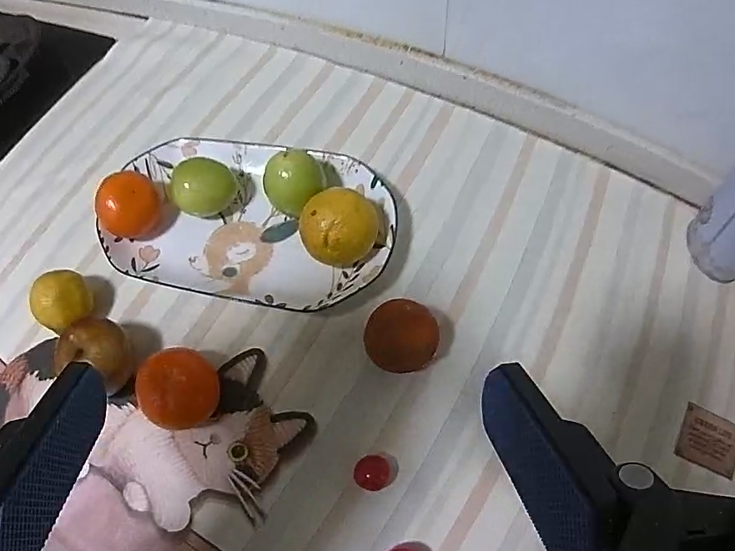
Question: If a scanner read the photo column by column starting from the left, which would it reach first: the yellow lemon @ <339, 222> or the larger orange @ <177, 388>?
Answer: the larger orange

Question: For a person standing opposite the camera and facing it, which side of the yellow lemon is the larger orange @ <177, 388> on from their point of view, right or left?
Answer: right

